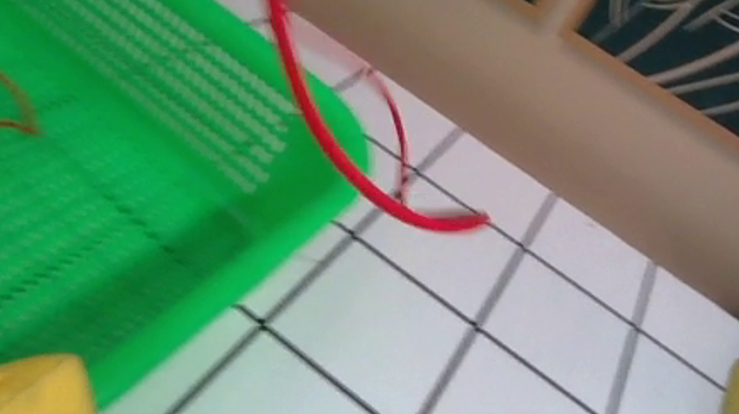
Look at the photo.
tool tip to the green basket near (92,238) along axis (m) = 0.234
the green basket sideways distance from gripper (m) = 0.169 to the left
